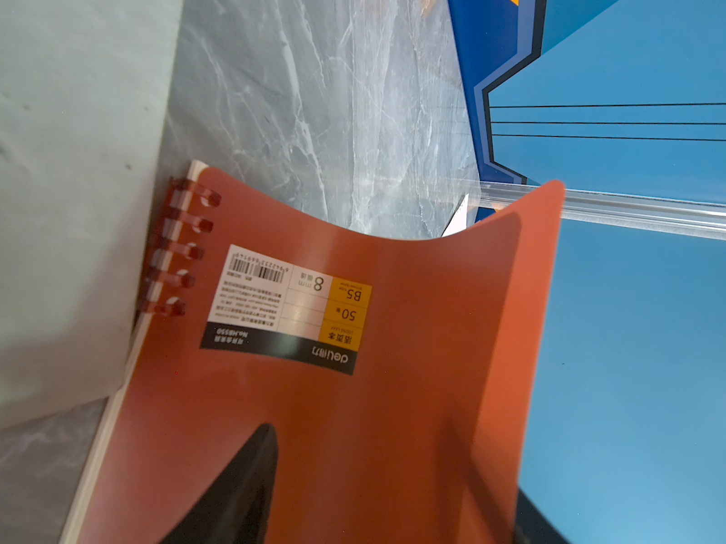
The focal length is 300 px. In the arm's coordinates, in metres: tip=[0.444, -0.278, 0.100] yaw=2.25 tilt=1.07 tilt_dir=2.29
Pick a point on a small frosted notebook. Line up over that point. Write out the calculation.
Small frosted notebook: pixel (342, 346)
Spot straight below the gripper: (365, 439)
Offset right in the image ≈ 0.040 m (as if seen from straight overhead; perspective puts the point's pixel left of the landing spot)
Offset up in the image ≈ -0.006 m (as if seen from straight overhead; perspective puts the point's pixel above the landing spot)
Image right, in the arm's axes = (cos(yaw), sin(yaw)) = (cos(2.25), sin(2.25)) = (-0.628, 0.778)
Image up, in the arm's axes = (-sin(yaw), cos(yaw)) = (-0.778, -0.628)
Move = offset right × image right + offset up × image up = 0.040 × (-0.628, 0.778) + (-0.006) × (-0.778, -0.628) = (-0.020, 0.035) m
Goal = tip + move = (0.444, -0.278) + (-0.020, 0.035) = (0.424, -0.243) m
Length of the move = √((-0.020)² + 0.035²) = 0.040 m
Lined up to begin with (within 0.02 m)? 0.040 ≥ 0.02, so no
